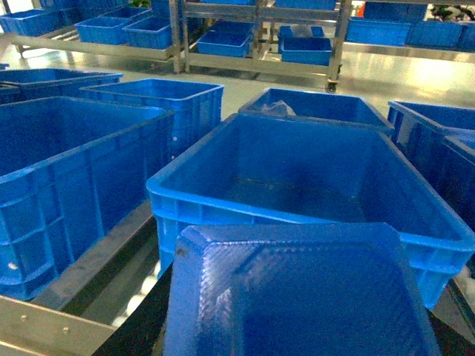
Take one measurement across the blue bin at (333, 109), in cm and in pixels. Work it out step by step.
True size: about 35.1 cm
Opposite edges: (254, 97), (385, 118)
Size in pixels = sqrt((385 - 254)^2 + (118 - 97)^2) = 133 px
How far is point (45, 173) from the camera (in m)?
0.345
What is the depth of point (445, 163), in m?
0.600
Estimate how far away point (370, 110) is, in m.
0.846
